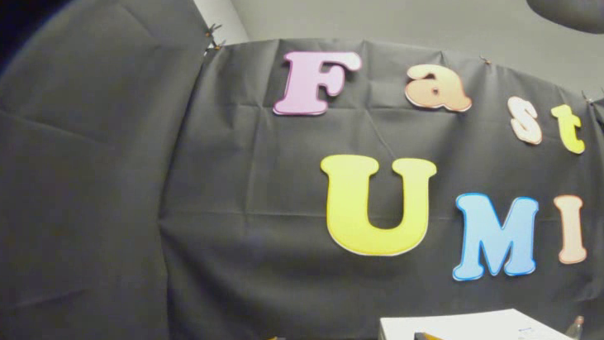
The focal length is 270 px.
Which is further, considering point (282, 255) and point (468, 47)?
point (468, 47)

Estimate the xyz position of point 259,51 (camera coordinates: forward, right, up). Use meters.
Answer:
(1.012, -0.198, 0.574)

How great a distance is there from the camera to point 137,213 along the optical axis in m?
0.638

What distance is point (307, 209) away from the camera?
755mm

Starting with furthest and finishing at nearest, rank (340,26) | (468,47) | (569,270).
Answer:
(340,26) → (468,47) → (569,270)

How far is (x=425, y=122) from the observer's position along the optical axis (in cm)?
83.9

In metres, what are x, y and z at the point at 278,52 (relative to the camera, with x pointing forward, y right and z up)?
(1.028, -0.120, 0.573)

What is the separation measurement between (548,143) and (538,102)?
0.252 m

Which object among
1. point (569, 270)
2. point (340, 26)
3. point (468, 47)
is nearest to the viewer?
point (569, 270)

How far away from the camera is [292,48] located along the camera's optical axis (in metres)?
1.031

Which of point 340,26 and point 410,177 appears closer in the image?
point 410,177

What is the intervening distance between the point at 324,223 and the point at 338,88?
553 millimetres

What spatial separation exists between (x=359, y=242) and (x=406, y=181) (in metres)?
0.260

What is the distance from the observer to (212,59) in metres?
1.008

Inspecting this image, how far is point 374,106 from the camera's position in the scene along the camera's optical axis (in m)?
0.885

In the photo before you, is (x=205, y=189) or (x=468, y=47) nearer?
(x=205, y=189)

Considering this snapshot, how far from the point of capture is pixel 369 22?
202.3cm

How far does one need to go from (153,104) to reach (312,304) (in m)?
0.858

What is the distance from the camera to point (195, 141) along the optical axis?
2.774 ft

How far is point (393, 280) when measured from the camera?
0.659 meters

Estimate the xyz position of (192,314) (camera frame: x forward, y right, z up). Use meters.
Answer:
(0.655, -0.364, -0.476)

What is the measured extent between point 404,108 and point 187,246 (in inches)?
34.39

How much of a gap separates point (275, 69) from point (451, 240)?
94.0 centimetres
